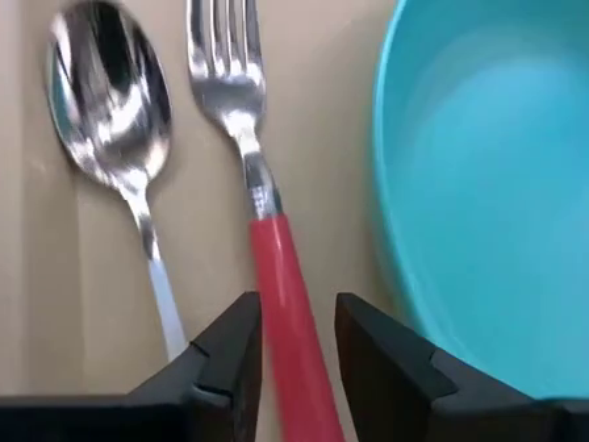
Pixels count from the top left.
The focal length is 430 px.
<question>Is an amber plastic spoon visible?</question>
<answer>no</answer>
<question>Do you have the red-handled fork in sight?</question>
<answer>yes</answer>
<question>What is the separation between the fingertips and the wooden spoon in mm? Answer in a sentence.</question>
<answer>I can't spot any wooden spoon.</answer>
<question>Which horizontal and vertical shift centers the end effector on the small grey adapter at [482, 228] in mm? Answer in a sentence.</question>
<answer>I don't see a small grey adapter.</answer>
